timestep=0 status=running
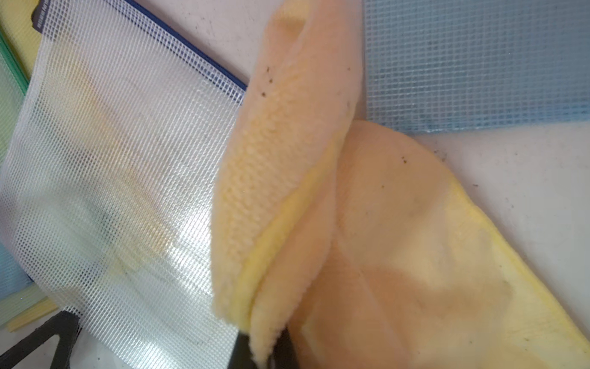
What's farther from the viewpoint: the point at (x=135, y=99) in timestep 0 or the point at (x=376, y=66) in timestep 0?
The point at (x=135, y=99) in timestep 0
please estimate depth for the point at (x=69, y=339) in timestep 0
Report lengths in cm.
22.7 cm
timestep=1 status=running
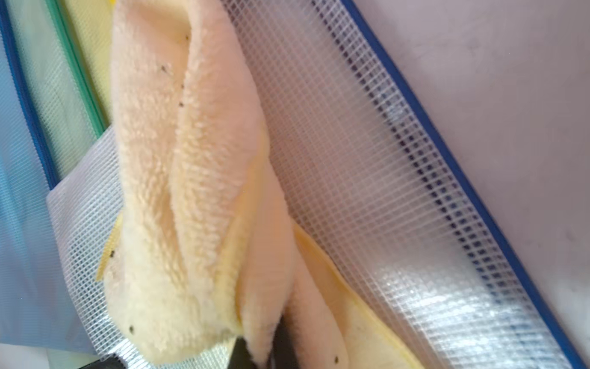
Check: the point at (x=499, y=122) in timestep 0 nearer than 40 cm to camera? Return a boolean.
True
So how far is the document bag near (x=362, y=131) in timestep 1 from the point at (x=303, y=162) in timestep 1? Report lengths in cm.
2.9 cm
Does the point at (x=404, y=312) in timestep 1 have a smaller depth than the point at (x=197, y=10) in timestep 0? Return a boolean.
True
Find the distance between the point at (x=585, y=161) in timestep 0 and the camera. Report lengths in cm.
16.1 cm
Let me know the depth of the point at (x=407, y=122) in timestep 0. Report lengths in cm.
17.2 cm
